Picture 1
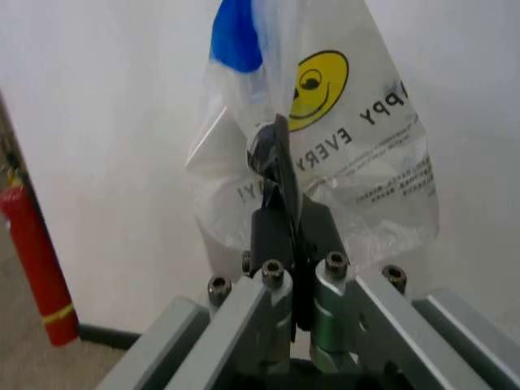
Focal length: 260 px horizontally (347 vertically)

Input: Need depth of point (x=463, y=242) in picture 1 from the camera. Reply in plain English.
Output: The depth is 411 millimetres.
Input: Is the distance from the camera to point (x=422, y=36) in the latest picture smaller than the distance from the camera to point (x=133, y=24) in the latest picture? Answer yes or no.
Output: yes
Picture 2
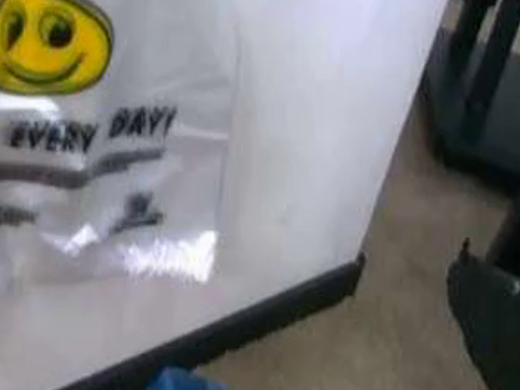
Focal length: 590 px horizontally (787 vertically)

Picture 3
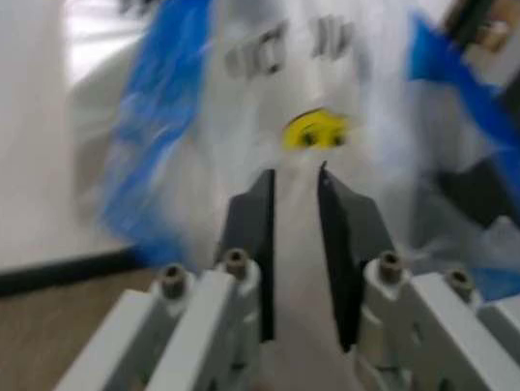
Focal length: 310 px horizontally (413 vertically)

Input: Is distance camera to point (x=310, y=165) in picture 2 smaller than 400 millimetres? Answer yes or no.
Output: no
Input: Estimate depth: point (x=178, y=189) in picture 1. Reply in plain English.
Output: 585 millimetres.
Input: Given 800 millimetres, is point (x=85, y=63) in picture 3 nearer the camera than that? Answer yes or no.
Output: yes
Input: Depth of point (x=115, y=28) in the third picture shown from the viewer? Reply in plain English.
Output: Close to 320 millimetres.
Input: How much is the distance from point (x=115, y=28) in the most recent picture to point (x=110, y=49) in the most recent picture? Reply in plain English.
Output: Around 17 millimetres.
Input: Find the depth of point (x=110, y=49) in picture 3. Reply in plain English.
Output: That's 326 millimetres.
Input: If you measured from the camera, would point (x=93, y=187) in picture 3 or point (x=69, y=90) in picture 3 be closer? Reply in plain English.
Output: Going with point (x=69, y=90) in picture 3.
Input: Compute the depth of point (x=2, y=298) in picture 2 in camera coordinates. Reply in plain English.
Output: Point (x=2, y=298) in picture 2 sits about 486 millimetres away.
